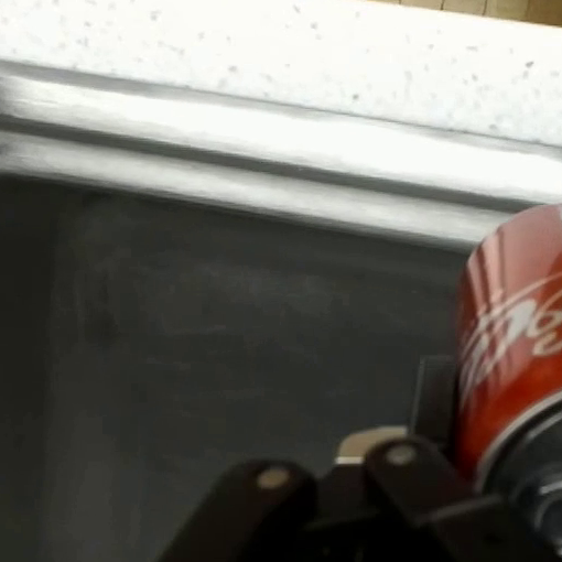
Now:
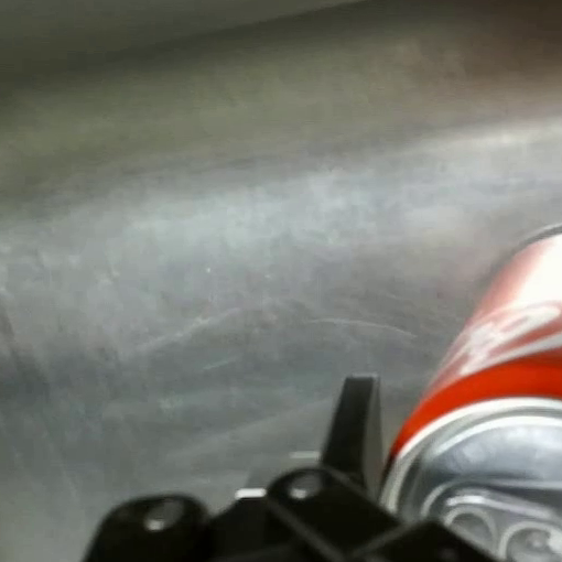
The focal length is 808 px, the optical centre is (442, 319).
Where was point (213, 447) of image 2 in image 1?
[194, 395]
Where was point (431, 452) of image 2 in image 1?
moved
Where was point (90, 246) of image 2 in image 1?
[165, 272]
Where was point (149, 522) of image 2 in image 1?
on the gripper
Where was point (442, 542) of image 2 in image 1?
on the gripper
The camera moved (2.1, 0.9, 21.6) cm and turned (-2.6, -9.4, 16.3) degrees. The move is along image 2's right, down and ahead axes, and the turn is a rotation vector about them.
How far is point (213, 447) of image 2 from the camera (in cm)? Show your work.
In image 1: (194, 395)
Lens distortion: small
Without the rotation = (194, 395) rotated by (2.6, 9.4, -16.3) degrees = (357, 402)
Disparity in x = 357 − 213 = 144 px
Pixels from centre = 357 − 442 = -85 px
Depth = (focal length × move right − pixels from centre × move ahead) ÷ disparity = (808 × 2.1 − (-85) × 21.6) ÷ 144 = (1696.8 − (-1836)) ÷ 144 = 3532.8 ÷ 144 = 24.5 cm
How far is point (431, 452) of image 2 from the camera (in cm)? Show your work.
In image 1: it moved, so can't triangulate
Depth ≈ 12.6 cm
